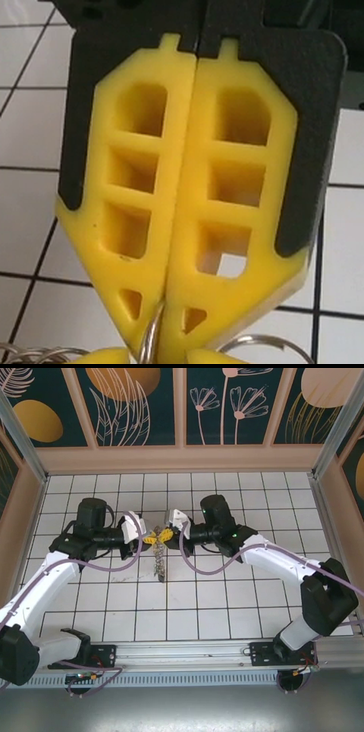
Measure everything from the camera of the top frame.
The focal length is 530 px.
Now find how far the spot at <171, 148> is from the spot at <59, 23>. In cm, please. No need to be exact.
roughly 52 centimetres
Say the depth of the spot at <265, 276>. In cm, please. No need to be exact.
That's 10 centimetres.
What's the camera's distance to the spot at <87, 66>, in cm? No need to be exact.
Around 10 centimetres.
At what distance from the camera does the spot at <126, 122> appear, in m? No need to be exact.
Maybe 0.11 metres.
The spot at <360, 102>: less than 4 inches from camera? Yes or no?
No
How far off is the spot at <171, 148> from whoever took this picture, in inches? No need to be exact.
Roughly 4 inches from the viewpoint.
